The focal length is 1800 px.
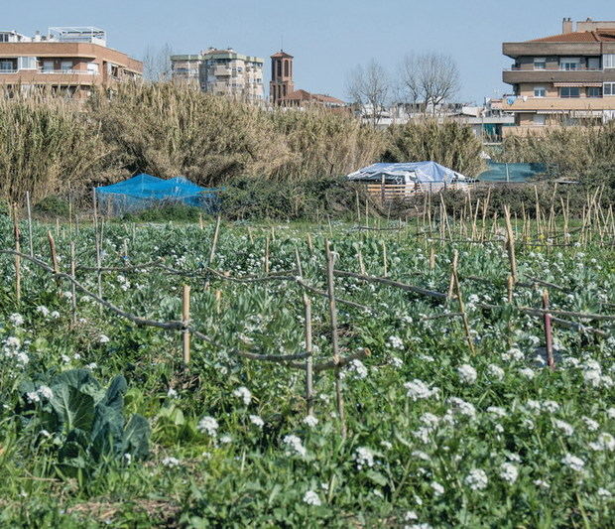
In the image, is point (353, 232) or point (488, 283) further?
point (353, 232)

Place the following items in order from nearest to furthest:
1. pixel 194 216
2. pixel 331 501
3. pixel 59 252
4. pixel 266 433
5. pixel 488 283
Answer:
pixel 331 501
pixel 266 433
pixel 488 283
pixel 59 252
pixel 194 216

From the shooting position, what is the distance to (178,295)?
617 inches

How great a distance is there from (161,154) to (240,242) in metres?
25.3

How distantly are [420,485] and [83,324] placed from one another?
5.93 meters

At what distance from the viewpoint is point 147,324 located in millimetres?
9897

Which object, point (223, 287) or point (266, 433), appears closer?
point (266, 433)

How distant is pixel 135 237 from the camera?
21.6 m

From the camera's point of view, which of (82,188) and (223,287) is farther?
(82,188)

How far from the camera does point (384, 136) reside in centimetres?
6040

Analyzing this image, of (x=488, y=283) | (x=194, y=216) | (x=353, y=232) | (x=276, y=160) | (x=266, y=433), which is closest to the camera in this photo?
(x=266, y=433)

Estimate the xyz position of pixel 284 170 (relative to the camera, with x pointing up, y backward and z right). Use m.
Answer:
(2.72, -52.12, -0.67)

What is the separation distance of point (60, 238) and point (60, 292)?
769 centimetres

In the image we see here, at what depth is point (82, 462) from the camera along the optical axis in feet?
24.6

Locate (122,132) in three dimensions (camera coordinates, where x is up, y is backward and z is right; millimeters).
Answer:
(3462, -47347, -4855)

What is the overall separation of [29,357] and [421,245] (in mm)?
14771

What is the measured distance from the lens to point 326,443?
7251 millimetres

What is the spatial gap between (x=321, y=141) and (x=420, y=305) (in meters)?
42.1

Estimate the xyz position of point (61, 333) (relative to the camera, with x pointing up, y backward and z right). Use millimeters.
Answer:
(-472, -12251, -1667)

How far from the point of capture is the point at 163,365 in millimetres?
10005

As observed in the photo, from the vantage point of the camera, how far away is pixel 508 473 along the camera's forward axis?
634 centimetres

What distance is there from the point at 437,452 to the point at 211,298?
4.09m

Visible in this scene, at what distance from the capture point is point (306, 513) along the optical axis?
6.19 meters
